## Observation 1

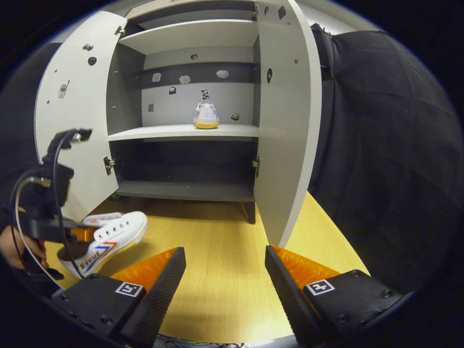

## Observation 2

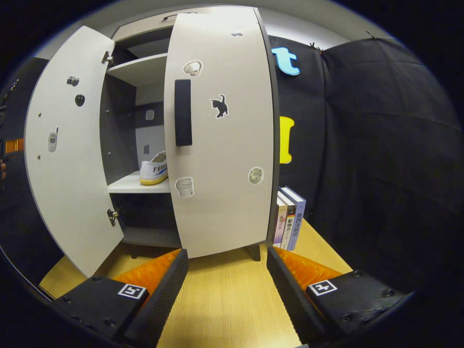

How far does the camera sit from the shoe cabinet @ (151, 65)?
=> Around 0.378 metres
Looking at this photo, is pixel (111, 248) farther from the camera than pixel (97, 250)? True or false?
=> True
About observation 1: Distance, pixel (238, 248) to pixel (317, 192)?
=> Around 0.857 metres
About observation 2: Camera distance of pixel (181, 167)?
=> Around 0.326 metres
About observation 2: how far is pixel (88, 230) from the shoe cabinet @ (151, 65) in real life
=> Around 0.592 metres
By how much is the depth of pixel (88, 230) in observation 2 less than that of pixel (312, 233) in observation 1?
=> 0.201 metres
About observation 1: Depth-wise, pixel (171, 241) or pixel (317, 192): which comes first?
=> Pixel (171, 241)
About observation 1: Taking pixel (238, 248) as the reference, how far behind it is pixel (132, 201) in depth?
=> Around 0.192 metres
